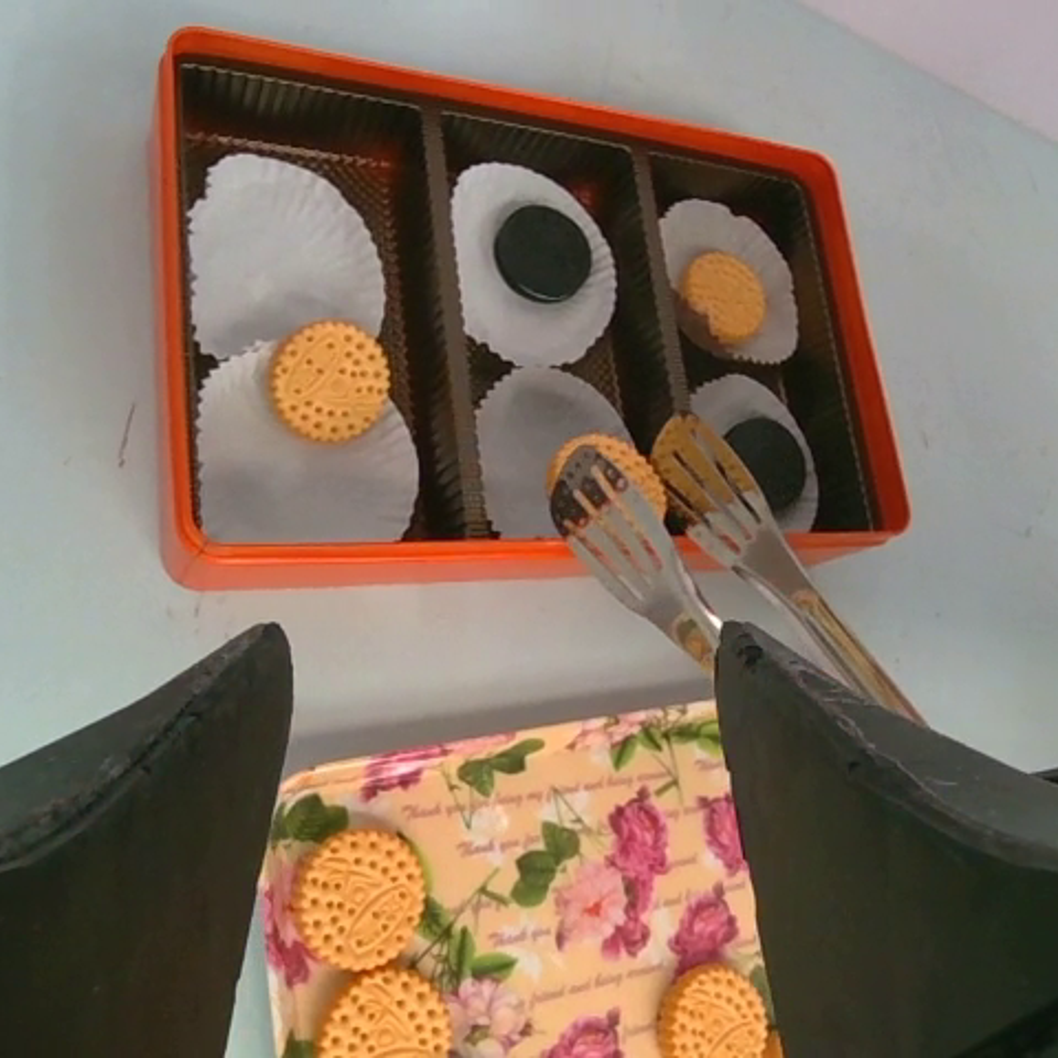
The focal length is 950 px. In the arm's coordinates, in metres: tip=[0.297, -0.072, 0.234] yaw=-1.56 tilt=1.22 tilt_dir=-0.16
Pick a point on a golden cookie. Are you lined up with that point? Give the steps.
Golden cookie: pixel (360, 893)
Going straight down, the gripper lands at: (252, 748)
Error right in the image ~ 0.039 m
Error up in the image ~ -0.049 m
Image right, in the arm's axes = (cos(yaw), sin(yaw)) = (cos(-1.56), sin(-1.56)) = (0.011, -1.000)
Image up, in the arm's axes = (-sin(yaw), cos(yaw)) = (1.000, 0.011)
Move = error right * image right + error up * image up = 0.039 * (0.011, -1.000) + (-0.049) * (1.000, 0.011) = (-0.049, -0.040) m
Target = tip + move = (0.297, -0.072) + (-0.049, -0.040) = (0.248, -0.112) m
Distance to move = sqrt((-0.049)**2 + (-0.040)**2) = 0.063 m
Lined up (within 0.02 m)? 0.063 >= 0.02, so no
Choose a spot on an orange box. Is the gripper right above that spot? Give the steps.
Orange box: pixel (684, 148)
Going straight down, the gripper lands at: (252, 748)
Error right in the image ~ 0.168 m
Error up in the image ~ 0.277 m
Image right, in the arm's axes = (cos(yaw), sin(yaw)) = (cos(-1.56), sin(-1.56)) = (0.011, -1.000)
Image up, in the arm's axes = (-sin(yaw), cos(yaw)) = (1.000, 0.011)
Move = error right * image right + error up * image up = 0.168 * (0.011, -1.000) + 0.277 * (1.000, 0.011) = (0.279, -0.165) m
Target = tip + move = (0.297, -0.072) + (0.279, -0.165) = (0.576, -0.237) m
Distance to move = sqrt(0.279**2 + (-0.165)**2) = 0.324 m
Lined up (within 0.02 m)? 0.324 >= 0.02, so no
